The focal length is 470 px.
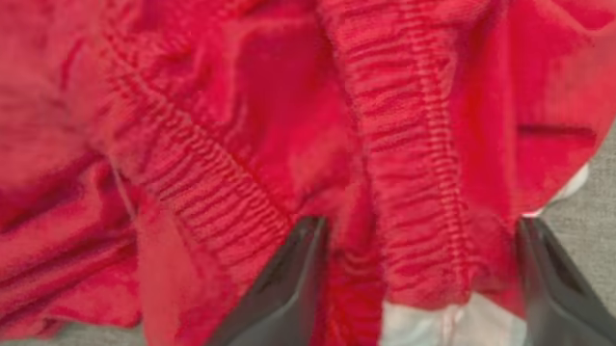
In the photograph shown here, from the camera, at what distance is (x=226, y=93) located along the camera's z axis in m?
0.092

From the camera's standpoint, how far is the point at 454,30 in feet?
0.274

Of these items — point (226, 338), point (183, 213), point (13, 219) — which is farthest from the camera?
point (13, 219)

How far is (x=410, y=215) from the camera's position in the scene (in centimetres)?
7.7

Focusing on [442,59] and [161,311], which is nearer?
[442,59]

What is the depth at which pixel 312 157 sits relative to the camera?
9.6 cm

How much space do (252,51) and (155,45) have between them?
17 millimetres

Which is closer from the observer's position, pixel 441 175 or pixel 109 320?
pixel 441 175

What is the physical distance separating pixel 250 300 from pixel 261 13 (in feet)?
0.169

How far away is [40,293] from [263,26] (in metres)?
0.094

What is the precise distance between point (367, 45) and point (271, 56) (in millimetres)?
20

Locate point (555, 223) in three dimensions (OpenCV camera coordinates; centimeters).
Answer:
(7.0, 1.4, 12.2)

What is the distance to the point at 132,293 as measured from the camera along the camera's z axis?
0.126 metres

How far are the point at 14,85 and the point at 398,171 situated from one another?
0.085 meters

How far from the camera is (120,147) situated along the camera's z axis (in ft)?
0.301

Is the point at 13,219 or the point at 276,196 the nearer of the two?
the point at 276,196

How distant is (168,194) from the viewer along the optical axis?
0.096 metres

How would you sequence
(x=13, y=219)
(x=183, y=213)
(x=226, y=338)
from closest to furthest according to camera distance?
(x=226, y=338)
(x=183, y=213)
(x=13, y=219)

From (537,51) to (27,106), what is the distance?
0.110m

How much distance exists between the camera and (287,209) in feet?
0.318

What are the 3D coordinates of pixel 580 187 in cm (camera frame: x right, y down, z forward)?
(7.9, 0.4, 12.5)

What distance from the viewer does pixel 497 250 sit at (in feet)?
0.316

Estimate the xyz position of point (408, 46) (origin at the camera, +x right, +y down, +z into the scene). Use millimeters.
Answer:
(17, -21, 79)
